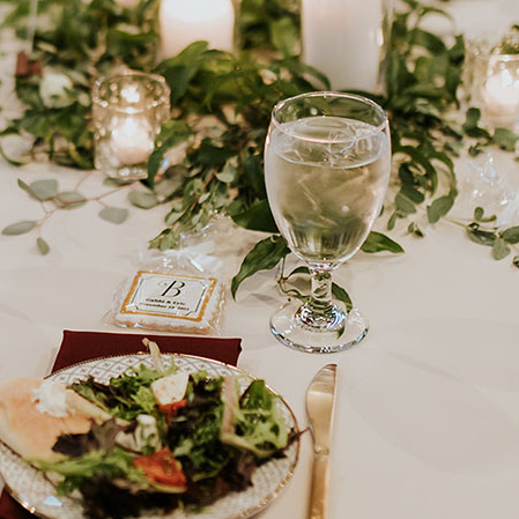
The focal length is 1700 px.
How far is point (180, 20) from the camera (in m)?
1.589
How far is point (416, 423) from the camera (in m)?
1.129
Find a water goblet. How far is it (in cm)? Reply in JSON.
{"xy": [325, 205], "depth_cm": 114.9}
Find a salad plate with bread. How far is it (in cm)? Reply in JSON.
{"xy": [142, 444], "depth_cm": 106.7}
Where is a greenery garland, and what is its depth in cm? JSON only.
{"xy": [239, 109], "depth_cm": 144.8}
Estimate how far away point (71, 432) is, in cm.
107.7
